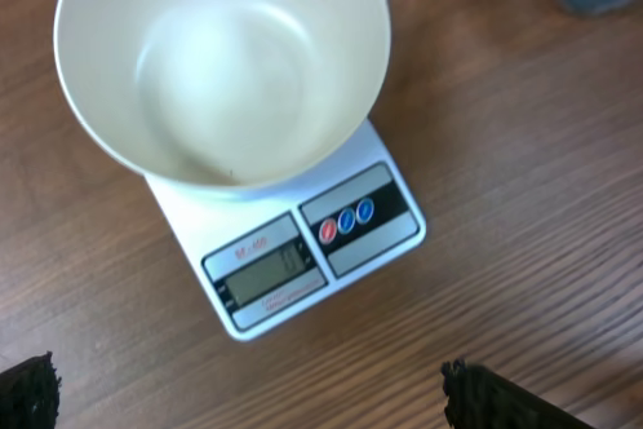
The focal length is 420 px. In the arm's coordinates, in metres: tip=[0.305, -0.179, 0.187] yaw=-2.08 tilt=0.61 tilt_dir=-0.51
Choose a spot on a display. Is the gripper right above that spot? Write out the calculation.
Display: at (279, 266)
Spot straight below the gripper: (260, 327)
Gap right in the picture ~ 0.012 m
Gap up in the picture ~ 0.040 m
Picture right, in the arm's axes = (cos(yaw), sin(yaw)) = (cos(-2.08), sin(-2.08)) = (-0.487, -0.873)
Picture up, in the arm's axes = (-sin(yaw), cos(yaw)) = (0.873, -0.487)
Move = gap right * picture right + gap up * picture up = 0.012 * (-0.487, -0.873) + 0.040 * (0.873, -0.487) = (0.029, -0.030) m
Target = tip + move = (0.305, -0.179) + (0.029, -0.030) = (0.334, -0.209) m
Length of the move = sqrt(0.029**2 + (-0.030)**2) = 0.042 m
Lined up (within 0.02 m)? 0.042 >= 0.02, so no
